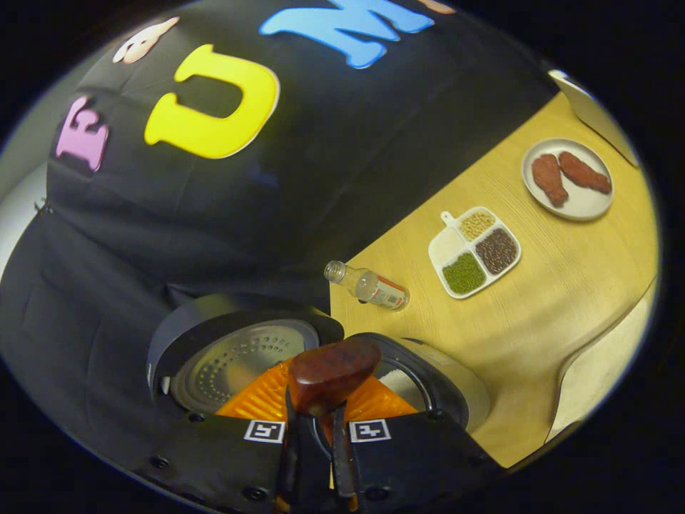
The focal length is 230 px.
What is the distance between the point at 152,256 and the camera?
0.66m

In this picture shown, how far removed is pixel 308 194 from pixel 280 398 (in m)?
0.55

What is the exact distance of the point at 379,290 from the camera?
409 millimetres

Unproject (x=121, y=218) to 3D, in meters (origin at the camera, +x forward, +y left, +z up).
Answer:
(0.523, 0.791, 0.173)

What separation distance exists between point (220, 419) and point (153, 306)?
98.6 centimetres

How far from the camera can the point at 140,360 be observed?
1.721ft

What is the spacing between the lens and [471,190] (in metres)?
0.43

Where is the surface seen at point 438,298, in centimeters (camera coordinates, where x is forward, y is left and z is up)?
(40.7, -18.6, -8.7)

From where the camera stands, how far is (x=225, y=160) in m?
0.48

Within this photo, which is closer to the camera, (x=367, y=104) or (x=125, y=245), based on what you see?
(x=367, y=104)

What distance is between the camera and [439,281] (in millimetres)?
422

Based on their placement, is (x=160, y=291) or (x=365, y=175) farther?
(x=160, y=291)

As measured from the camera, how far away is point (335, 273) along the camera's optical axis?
1.347 feet

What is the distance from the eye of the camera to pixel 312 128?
1.392ft

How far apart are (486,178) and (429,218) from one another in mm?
183

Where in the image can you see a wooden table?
(556, 285)

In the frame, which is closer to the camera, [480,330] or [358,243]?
[480,330]

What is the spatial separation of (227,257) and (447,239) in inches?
27.03
